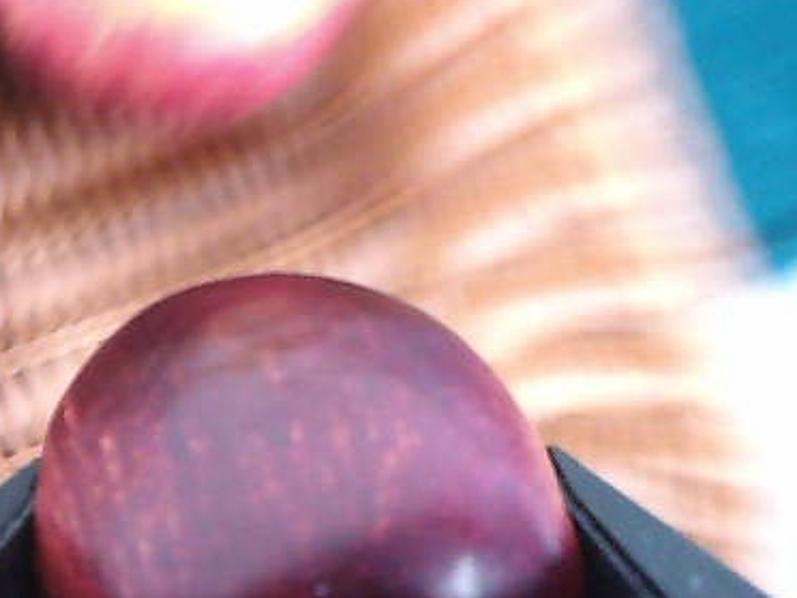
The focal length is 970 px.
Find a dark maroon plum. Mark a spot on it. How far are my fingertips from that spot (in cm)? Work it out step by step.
Where the fingertips would meet: at (310, 481), depth ≈ 12.3 cm
Dark maroon plum: at (309, 547), depth ≈ 9.2 cm
Forward = object depth − fingertip depth = 9.2 − 12.3 = -3.1 cm
Right of the fingertips ≈ 0.0 cm
Down from the fingertips ≈ -0.1 cm
Distance = √(forward² + right² + down²) = √((-3.1)² + 0.0² + (-0.1)²) = 3.1 cm
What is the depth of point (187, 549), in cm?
9.2
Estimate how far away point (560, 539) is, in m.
0.101
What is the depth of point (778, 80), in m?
0.237
